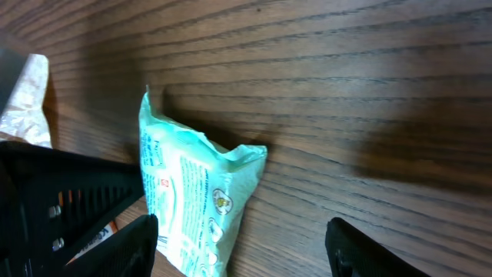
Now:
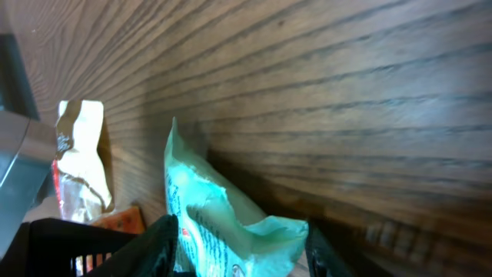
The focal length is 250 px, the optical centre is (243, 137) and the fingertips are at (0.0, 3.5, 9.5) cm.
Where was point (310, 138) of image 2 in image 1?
[274, 102]
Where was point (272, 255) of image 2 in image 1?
[244, 172]
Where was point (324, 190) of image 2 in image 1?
[281, 140]
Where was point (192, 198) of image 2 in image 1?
[173, 146]
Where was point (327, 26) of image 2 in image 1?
[294, 20]
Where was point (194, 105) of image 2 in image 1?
[171, 68]
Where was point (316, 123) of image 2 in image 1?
[279, 91]
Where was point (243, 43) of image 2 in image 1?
[224, 20]
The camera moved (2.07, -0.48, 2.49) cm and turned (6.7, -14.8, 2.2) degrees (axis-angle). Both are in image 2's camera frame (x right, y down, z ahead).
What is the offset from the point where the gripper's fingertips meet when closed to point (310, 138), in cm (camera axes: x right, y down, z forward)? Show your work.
In image 1: (274, 102)
Lens distortion: small
Without the rotation = (274, 102) rotated by (-6.7, 14.8, -2.2) degrees = (342, 128)
Disparity in x = 342 - 310 = 32 px
Pixels from centre = 342 - 243 = 99 px
Depth = (focal length × move right - pixels from centre × move ahead) / disparity = (250 × 2.07 - 99 × 2.49) / 32 = (517.5 - 246.51) / 32 = 270.99 / 32 = 8.5 cm
Right of the camera = (x - centre x) × depth / focal length = (310 - 243) × 8.5 / 250 = 2.3 cm
Down from the camera = (y - centre y) × depth / focal length = (138 - 137) × 8.5 / 250 = 0.0 cm
From the fingertips = (right, down, depth) - fingertips = (2.3, 0.0, 8.5) - (0.0, 3.5, 9.5) = (2.3, -3.5, -1.0) cm
Would the fingertips close on that exact spot? no
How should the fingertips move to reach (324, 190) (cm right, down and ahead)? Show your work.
In image 1: (281, 140)
Lens distortion: small
Without the rotation = (281, 140) rotated by (-6.7, 14.8, -2.2) degrees = (353, 168)
Disparity in x = 353 - 324 = 29 px
Pixels from centre = 353 - 243 = 110 px
Depth = (focal length × move right - pixels from centre × move ahead) / disparity = (250 × 2.07 - 110 × 2.49) / 29 = (517.5 - 273.9) / 29 = 243.6 / 29 = 8.4 cm
Right of the camera = (x - centre x) × depth / focal length = (324 - 243) × 8.4 / 250 = 2.7 cm
Down from the camera = (y - centre y) × depth / focal length = (190 - 137) × 8.4 / 250 = 1.8 cm
From the fingertips = (right, down, depth) - fingertips = (2.7, 1.8, 8.4) - (0.0, 3.5, 9.5) = (2.7, -1.7, -1.1) cm
Would the fingertips close on that exact spot? no
